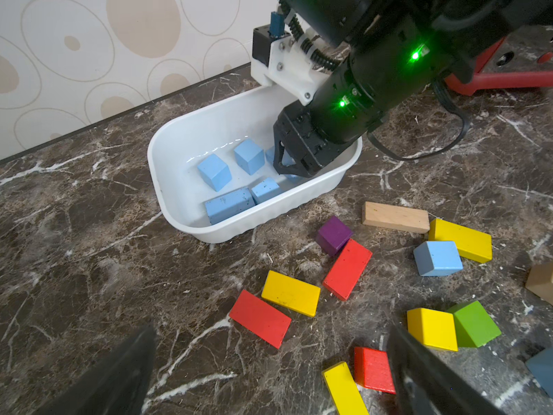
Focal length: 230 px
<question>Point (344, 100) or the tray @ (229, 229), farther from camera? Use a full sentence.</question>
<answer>In terms of distance to the camera, between point (344, 100) and the tray @ (229, 229) the larger belongs to the tray @ (229, 229).</answer>
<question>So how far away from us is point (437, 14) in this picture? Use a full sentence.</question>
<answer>Point (437, 14) has a depth from the camera of 12.2cm.</answer>
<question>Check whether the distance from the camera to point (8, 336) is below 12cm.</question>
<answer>No</answer>
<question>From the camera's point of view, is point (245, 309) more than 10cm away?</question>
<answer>Yes</answer>
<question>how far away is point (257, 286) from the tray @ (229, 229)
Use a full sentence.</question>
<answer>The real-world distance between the tray @ (229, 229) and point (257, 286) is approximately 7.1cm.</answer>
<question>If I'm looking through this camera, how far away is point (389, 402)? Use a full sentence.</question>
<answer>Point (389, 402) has a depth from the camera of 22.1cm.</answer>
